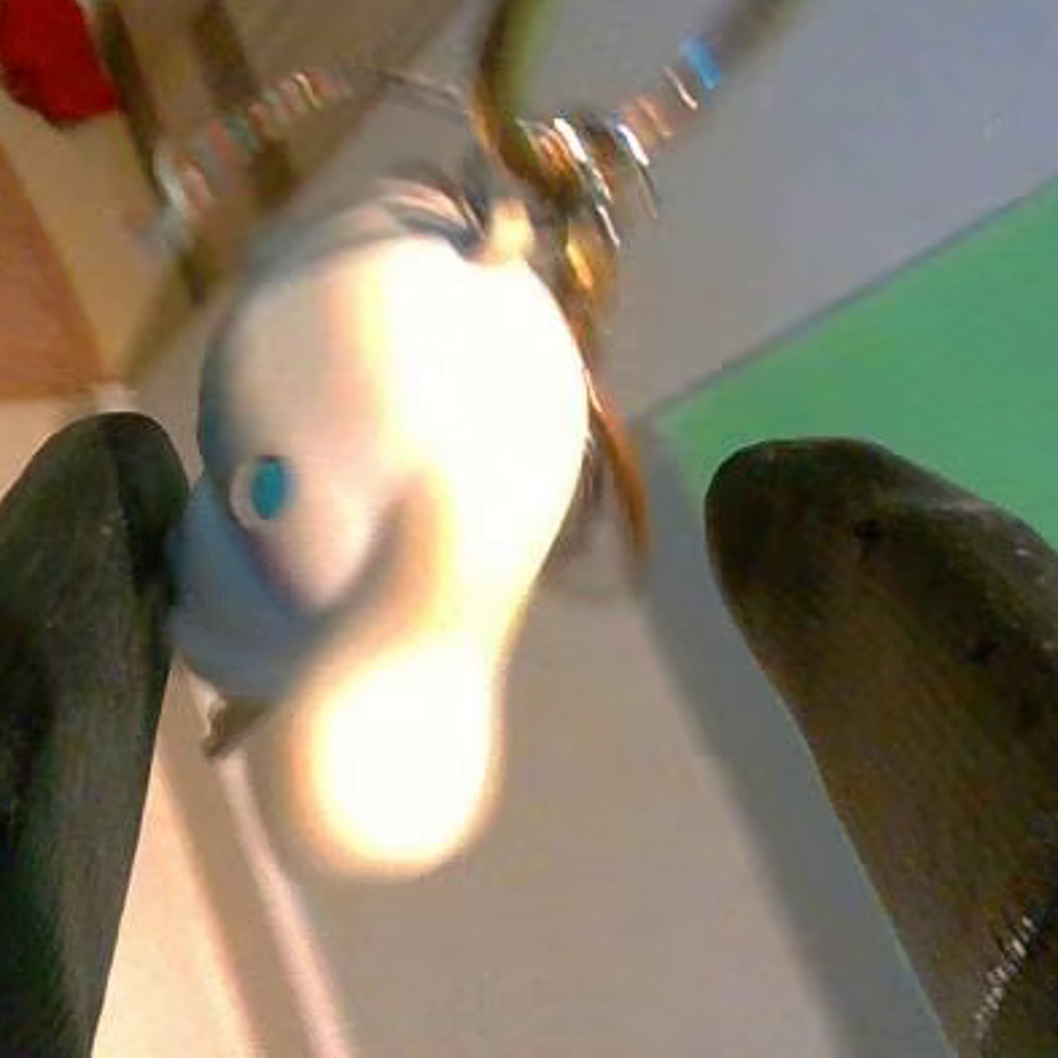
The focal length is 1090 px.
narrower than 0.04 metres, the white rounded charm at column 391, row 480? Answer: yes
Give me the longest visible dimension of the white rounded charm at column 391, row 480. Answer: End to end, the white rounded charm at column 391, row 480 spans about 0.052 metres.
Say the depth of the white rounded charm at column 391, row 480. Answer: The depth at the white rounded charm at column 391, row 480 is 0.078 metres.
